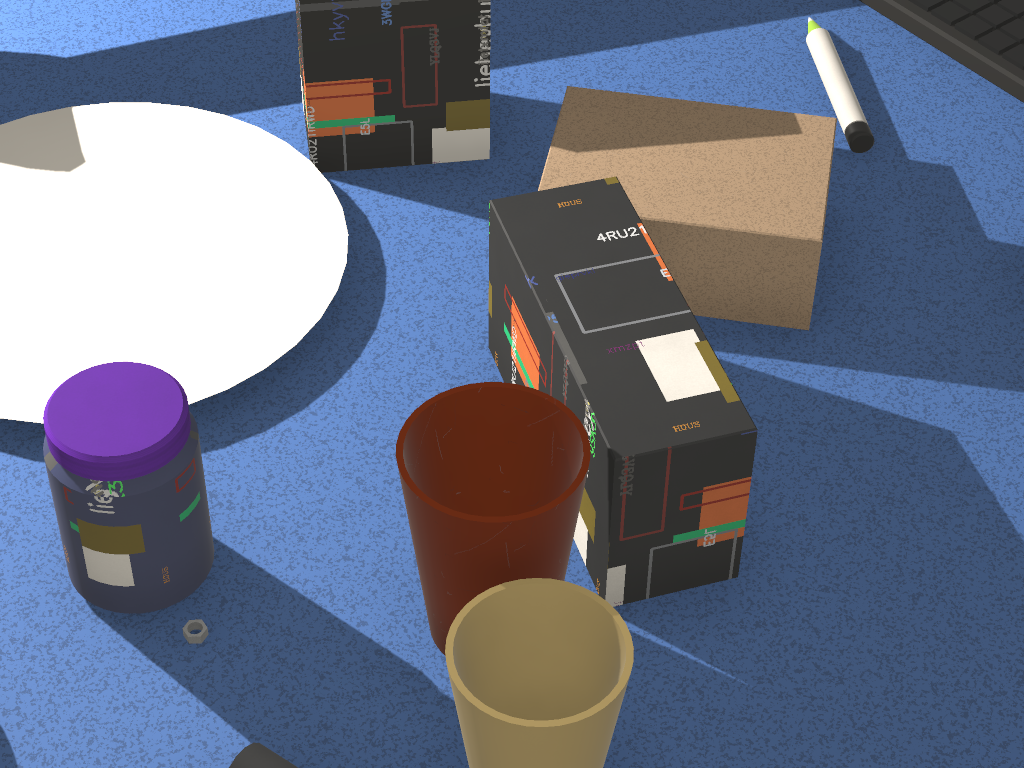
> Estimate depth: the jar at 128,487.
87 centimeters, roughly.
> Which one is closer to the lens, the marker at 839,89 or the cup at 538,675, in this image?
Going with the cup.
> Distance of the spot at pixel 470,399 from camera < 120 centimeters? True or false?
true
> Compared to the spot at pixel 524,458, how much farther from the lens is the spot at pixel 692,247?
Approximately 15 centimeters.
> What's the distance to the spot at pixel 532,183 from the camera position?
I'd estimate 115 centimeters.
> Pick the nearer of the spot at pixel 92,453 and the spot at pixel 787,261.
The spot at pixel 92,453 is the nearer one.
> How far from the camera would you say the spot at pixel 299,301 is?
Estimated at 106 centimeters.
